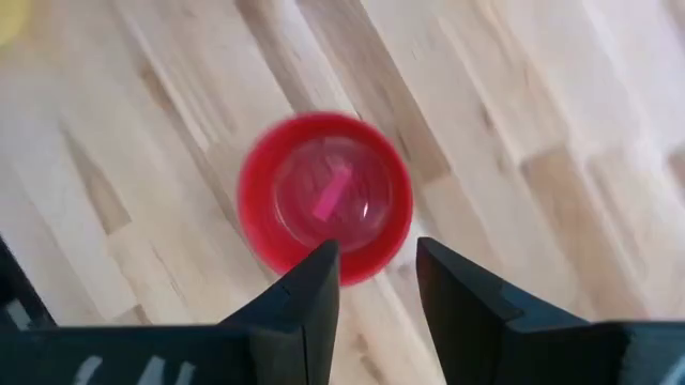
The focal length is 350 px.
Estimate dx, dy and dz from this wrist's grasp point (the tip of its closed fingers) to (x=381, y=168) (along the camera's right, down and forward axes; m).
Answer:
(0.014, -0.037, 0.152)

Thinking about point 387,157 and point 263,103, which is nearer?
point 387,157

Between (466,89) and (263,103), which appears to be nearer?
(466,89)

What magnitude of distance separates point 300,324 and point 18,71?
417 millimetres

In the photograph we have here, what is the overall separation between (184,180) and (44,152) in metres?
0.145

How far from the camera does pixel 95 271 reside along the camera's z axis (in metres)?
0.327

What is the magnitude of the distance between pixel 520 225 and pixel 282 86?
0.219 metres

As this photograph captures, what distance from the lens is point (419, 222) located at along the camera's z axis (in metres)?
0.279

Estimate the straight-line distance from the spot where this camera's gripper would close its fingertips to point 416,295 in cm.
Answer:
19.6

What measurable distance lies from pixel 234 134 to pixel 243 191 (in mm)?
67

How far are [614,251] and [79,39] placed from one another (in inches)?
18.95

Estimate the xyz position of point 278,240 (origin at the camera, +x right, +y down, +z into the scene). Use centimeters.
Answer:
(-5.3, 3.6, 26.5)

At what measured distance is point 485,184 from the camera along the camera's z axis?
268mm

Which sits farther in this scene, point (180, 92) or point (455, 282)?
point (180, 92)

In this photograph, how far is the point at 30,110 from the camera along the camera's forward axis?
32.0cm

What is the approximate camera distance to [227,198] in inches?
11.84

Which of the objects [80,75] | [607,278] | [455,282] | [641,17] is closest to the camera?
[455,282]

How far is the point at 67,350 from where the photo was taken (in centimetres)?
3.5

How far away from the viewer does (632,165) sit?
25.3 cm

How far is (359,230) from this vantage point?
26.9cm

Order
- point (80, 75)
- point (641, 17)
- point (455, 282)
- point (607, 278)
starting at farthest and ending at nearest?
point (80, 75) → point (607, 278) → point (641, 17) → point (455, 282)

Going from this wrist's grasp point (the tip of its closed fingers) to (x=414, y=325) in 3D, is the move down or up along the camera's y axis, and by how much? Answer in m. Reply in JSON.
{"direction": "down", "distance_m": 0.093}

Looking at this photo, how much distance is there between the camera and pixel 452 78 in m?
0.260

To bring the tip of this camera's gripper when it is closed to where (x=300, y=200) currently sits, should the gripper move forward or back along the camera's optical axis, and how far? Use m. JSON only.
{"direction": "forward", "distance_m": 0.163}

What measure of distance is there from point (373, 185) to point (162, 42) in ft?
0.719

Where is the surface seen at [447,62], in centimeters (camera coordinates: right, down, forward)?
(7.5, -9.8, 25.9)

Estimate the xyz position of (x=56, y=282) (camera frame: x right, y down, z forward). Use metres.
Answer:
(-0.285, 0.087, 0.335)
